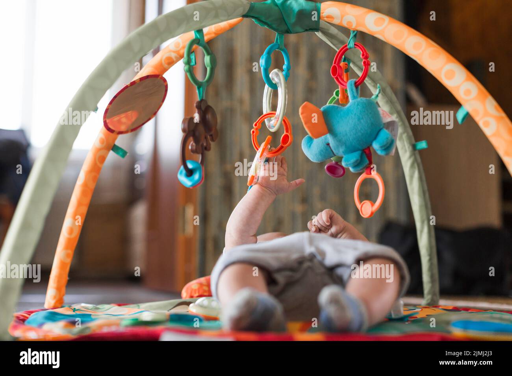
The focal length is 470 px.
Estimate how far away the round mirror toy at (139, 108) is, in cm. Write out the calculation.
Edge pixels: (104, 127), (166, 80)
Physical span: about 11.3 cm
Apparent span = sqrt((166 - 104)^2 + (127 - 80)^2) = 78 px
Distance from the camera = focal length * physical span / apparent span = 470 * 11.3 / 78 = 68.1 cm
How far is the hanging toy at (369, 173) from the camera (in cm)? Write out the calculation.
Edge pixels: (371, 150), (360, 215)
Physical span: about 9.6 cm
Apparent span = sqrt((371 - 360)^2 + (215 - 150)^2) = 66 px
Distance from the camera = focal length * physical span / apparent span = 470 * 9.6 / 66 = 68.4 cm
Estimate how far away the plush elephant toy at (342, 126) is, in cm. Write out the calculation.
Edge pixels: (310, 160), (375, 97)
Physical span: about 11.7 cm
Apparent span = sqrt((375 - 310)^2 + (160 - 97)^2) = 91 px
Distance from the camera = focal length * physical span / apparent span = 470 * 11.7 / 91 = 60.4 cm
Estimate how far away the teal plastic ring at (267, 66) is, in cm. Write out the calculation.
Edge pixels: (269, 45), (277, 89)
Physical span: about 6.9 cm
Apparent span = sqrt((277 - 269)^2 + (89 - 45)^2) = 45 px
Distance from the camera = focal length * physical span / apparent span = 470 * 6.9 / 45 = 72.1 cm
